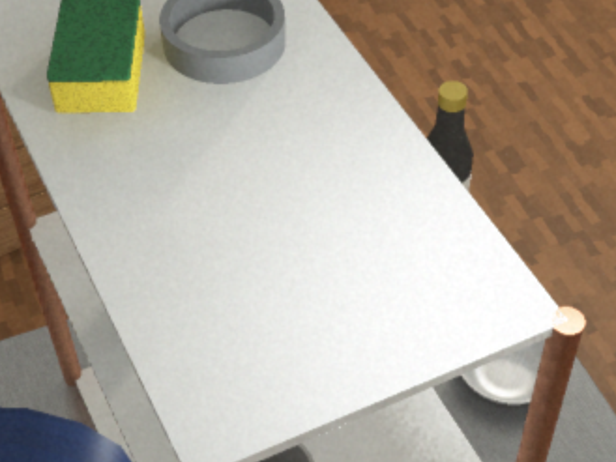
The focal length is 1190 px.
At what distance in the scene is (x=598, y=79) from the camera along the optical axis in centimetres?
274.1

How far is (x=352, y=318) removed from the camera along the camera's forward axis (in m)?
0.718

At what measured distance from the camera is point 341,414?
673 millimetres

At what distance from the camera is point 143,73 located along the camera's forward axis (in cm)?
86.8

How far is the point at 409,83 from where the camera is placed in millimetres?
2742

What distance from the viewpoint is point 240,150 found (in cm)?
81.5

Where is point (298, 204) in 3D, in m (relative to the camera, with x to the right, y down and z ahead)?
(-0.006, -0.017, 0.781)

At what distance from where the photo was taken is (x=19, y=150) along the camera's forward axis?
7.388ft

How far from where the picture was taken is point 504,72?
9.063 feet

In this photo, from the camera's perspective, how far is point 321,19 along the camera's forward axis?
0.905 metres

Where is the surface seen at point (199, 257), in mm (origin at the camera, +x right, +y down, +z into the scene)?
(-69, 17, 753)
